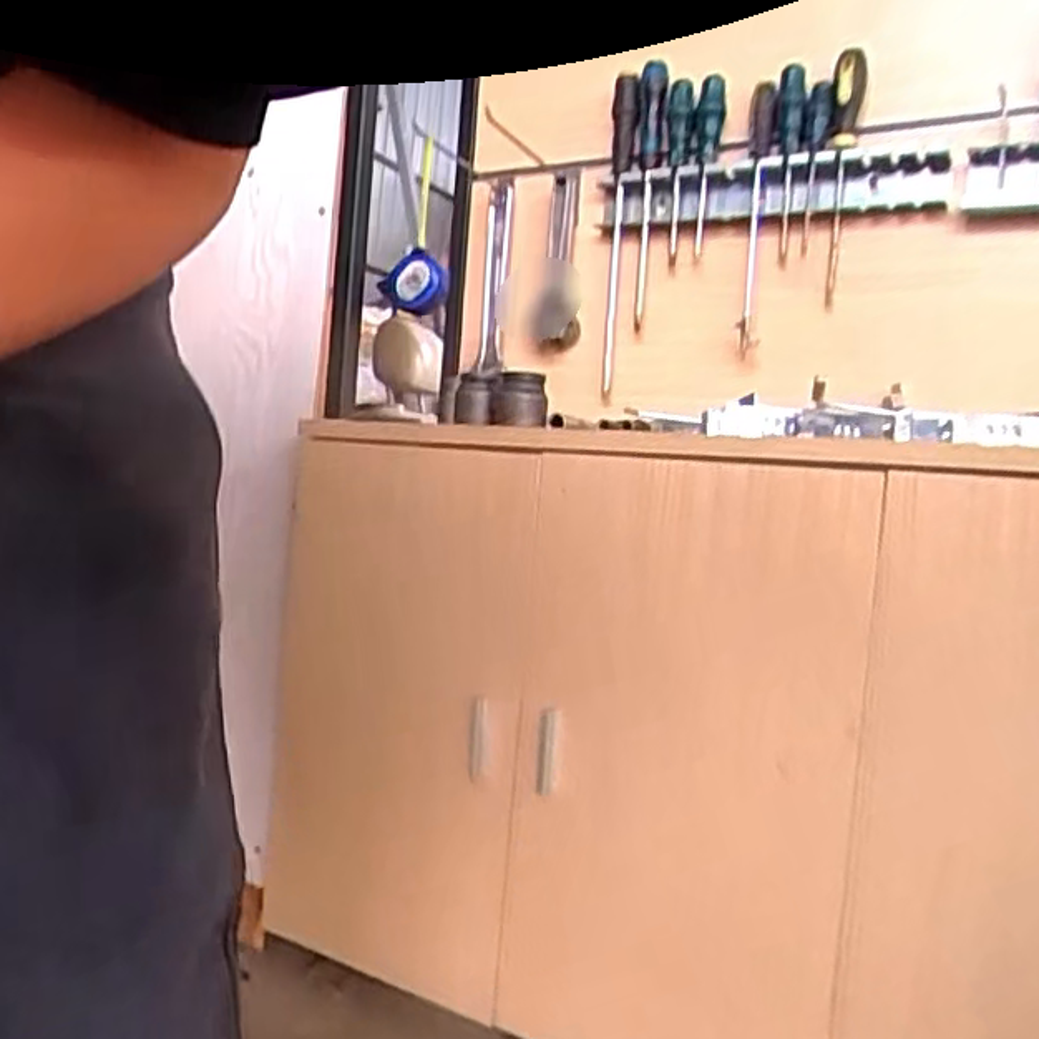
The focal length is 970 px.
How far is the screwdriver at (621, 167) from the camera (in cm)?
108.5
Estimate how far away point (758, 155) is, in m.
0.985
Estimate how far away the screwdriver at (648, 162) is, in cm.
106.8
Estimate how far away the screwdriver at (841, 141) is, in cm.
96.1
